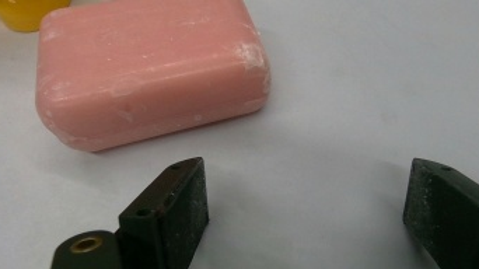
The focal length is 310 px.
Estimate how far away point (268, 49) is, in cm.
14.6
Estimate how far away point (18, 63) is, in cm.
13.9
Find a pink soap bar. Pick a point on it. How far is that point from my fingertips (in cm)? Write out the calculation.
Where the fingertips would meet: pixel (305, 185), depth ≈ 11.2 cm
Pink soap bar: pixel (154, 66), depth ≈ 10.0 cm
Forward = object depth - fingertip depth = 10.0 - 11.2 = -1.2 cm
Right of the fingertips ≈ -5.1 cm
Down from the fingertips ≈ -4.0 cm
Total distance = sqrt(forward^2 + right^2 + down^2) = sqrt((-1.2)^2 + (-5.1)^2 + (-4.0)^2) = 6.6 cm
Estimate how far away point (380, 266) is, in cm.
10.0
